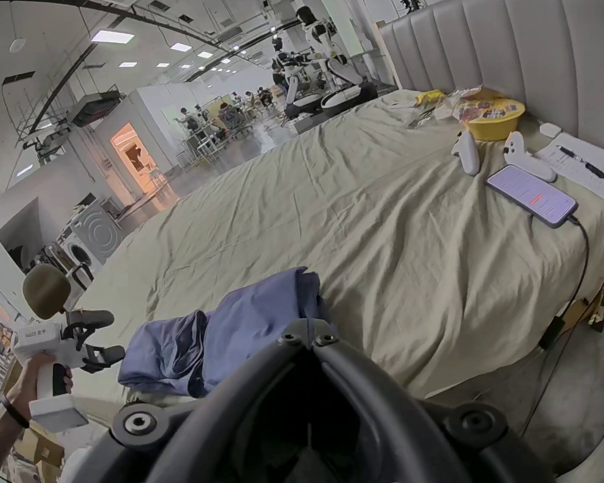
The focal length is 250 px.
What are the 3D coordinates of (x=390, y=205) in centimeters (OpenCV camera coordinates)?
(16.3, -6.5, 42.8)

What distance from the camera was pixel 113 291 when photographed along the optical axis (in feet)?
2.439

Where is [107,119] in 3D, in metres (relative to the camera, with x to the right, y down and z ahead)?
(-6.060, -3.569, 5.326)

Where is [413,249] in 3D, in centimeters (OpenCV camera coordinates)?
(16.2, 1.4, 33.3)

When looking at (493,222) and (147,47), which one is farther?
(147,47)

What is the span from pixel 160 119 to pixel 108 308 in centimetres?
736.8

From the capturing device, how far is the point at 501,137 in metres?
0.388

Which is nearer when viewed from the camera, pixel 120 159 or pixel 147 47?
pixel 147 47

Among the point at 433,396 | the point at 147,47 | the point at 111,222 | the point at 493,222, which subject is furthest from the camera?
the point at 147,47

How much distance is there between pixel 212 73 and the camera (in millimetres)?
5779

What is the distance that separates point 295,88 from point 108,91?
19.367 feet

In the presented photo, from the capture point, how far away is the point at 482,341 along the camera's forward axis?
0.207m

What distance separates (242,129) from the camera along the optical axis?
5.901m

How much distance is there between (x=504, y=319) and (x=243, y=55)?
7.847 m

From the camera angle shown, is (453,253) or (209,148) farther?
(209,148)

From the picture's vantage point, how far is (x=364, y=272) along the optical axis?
346mm

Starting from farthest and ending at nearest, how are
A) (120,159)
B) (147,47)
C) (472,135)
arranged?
1. (120,159)
2. (147,47)
3. (472,135)

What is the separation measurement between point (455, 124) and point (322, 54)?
99.63 inches

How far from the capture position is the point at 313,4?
3689 mm

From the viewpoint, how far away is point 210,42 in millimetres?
5266

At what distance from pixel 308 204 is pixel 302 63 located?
109.87 inches

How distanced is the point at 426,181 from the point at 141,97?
7946 mm

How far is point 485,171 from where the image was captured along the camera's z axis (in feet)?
1.188
